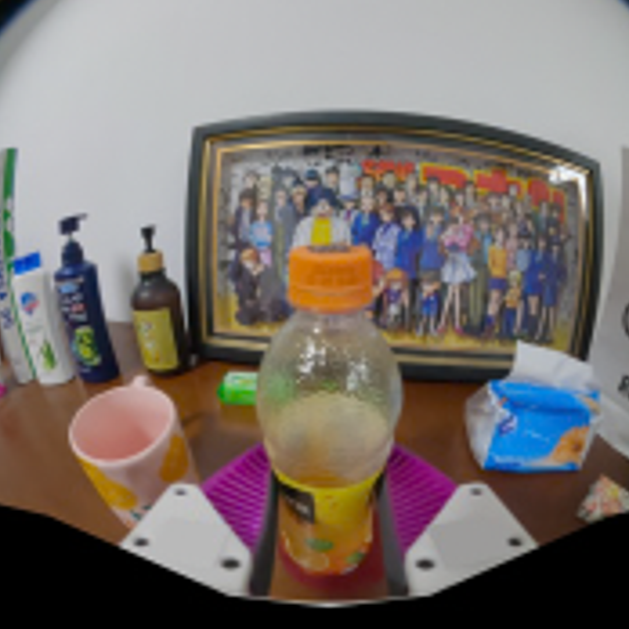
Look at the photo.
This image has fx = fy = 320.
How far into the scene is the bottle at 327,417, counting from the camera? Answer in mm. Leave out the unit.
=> 86
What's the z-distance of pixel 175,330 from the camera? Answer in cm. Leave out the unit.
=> 39.8
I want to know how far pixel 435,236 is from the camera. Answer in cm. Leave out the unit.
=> 37.4
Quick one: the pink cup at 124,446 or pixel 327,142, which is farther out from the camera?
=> pixel 327,142
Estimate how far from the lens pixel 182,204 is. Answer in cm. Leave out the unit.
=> 49.4
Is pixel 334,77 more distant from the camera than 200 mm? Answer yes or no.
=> yes
